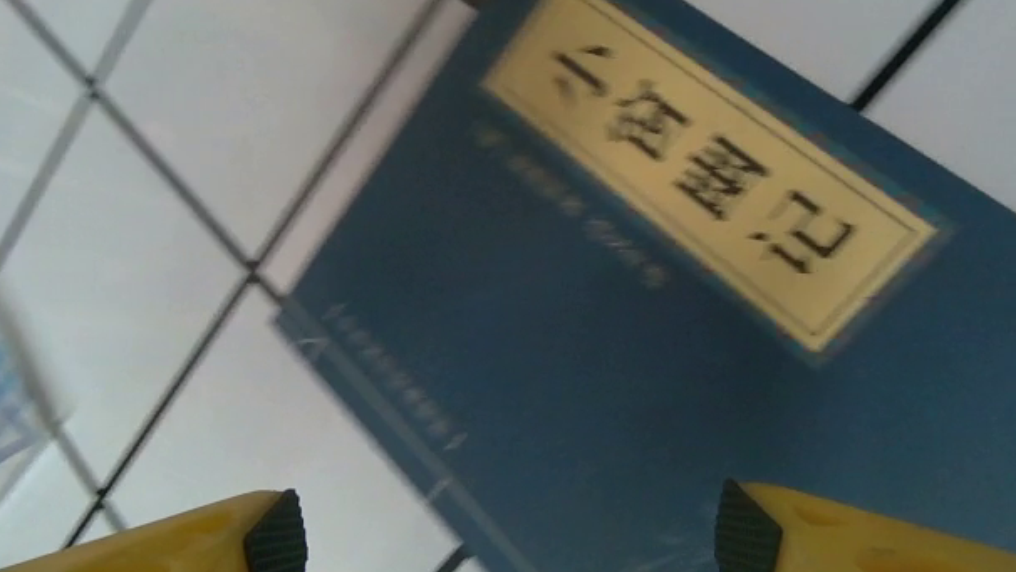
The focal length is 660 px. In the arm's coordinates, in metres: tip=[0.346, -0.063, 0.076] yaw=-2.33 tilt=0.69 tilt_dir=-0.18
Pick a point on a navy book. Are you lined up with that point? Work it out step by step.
Navy book: at (634, 272)
Going straight down, the gripper lands at: (611, 461)
Gap right in the image ~ 0.007 m
Gap up in the image ~ 0.040 m
Image right, in the arm's axes = (cos(yaw), sin(yaw)) = (cos(-2.33), sin(-2.33)) = (-0.688, -0.725)
Image up, in the arm's axes = (-sin(yaw), cos(yaw)) = (0.725, -0.688)
Move = gap right * image right + gap up * image up = 0.007 * (-0.688, -0.725) + 0.040 * (0.725, -0.688) = (0.024, -0.033) m
Target = tip + move = (0.346, -0.063) + (0.024, -0.033) = (0.370, -0.096) m
Length of the move = sqrt(0.024**2 + (-0.033)**2) = 0.041 m
Lined up (within 0.02 m)? 0.041 >= 0.02, so no
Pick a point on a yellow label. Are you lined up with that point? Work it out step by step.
Yellow label: at (768, 212)
Going straight down, the gripper lands at: (611, 461)
Gap right in the image ~ 0.034 m
Gap up in the image ~ 0.050 m
Image right, in the arm's axes = (cos(yaw), sin(yaw)) = (cos(-2.33), sin(-2.33)) = (-0.688, -0.725)
Image up, in the arm's axes = (-sin(yaw), cos(yaw)) = (0.725, -0.688)
Move = gap right * image right + gap up * image up = 0.034 * (-0.688, -0.725) + 0.050 * (0.725, -0.688) = (0.013, -0.059) m
Target = tip + move = (0.346, -0.063) + (0.013, -0.059) = (0.359, -0.122) m
Length of the move = sqrt(0.013**2 + (-0.059)**2) = 0.060 m
Lined up (within 0.02 m)? 0.060 >= 0.02, so no
